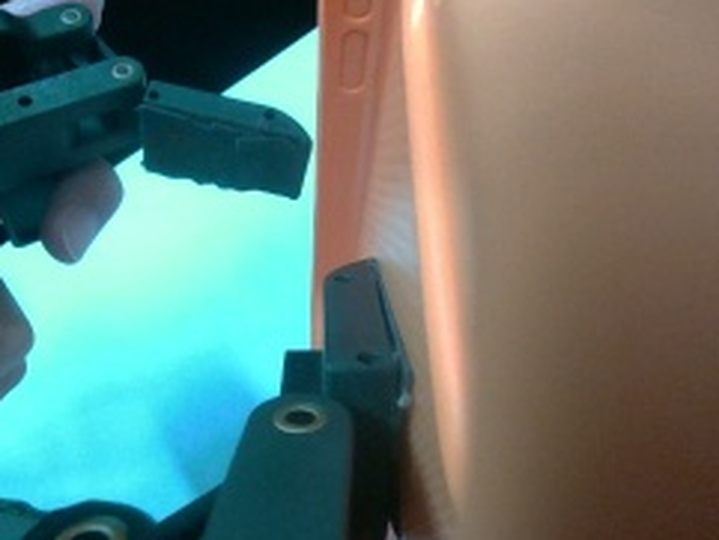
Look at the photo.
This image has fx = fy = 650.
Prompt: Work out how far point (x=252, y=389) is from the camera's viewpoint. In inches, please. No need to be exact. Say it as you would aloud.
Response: ten inches

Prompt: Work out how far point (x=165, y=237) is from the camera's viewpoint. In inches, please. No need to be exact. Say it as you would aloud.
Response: fourteen inches

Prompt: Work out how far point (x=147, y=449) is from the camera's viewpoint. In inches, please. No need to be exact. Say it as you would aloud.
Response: ten inches

